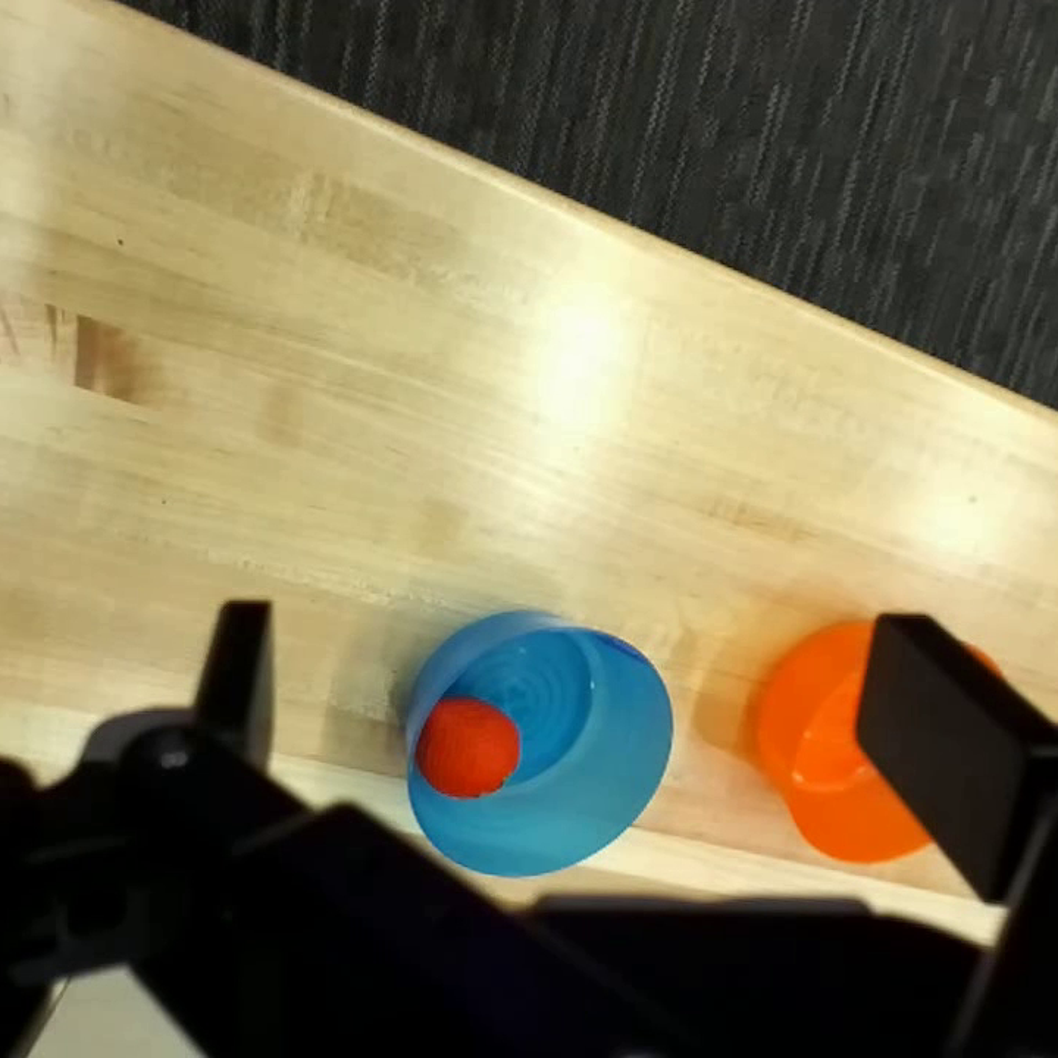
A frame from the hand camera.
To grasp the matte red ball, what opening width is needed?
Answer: ~0.041 meters
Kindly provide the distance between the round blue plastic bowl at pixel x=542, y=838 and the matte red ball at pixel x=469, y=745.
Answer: ~0.074 meters
